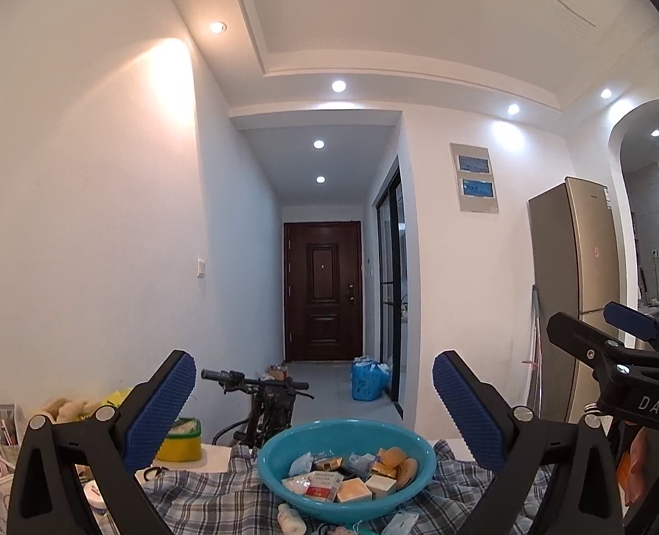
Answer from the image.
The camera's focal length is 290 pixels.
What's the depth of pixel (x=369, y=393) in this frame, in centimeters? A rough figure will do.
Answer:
Around 269cm.
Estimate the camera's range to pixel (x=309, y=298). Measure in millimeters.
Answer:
Around 4300mm.
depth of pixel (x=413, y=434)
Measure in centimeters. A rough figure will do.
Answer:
Around 54cm.
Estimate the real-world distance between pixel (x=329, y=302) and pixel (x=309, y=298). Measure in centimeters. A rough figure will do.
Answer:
Around 30cm.
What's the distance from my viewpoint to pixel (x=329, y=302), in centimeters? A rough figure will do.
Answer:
Around 430cm.
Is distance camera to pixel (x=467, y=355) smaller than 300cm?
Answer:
Yes.
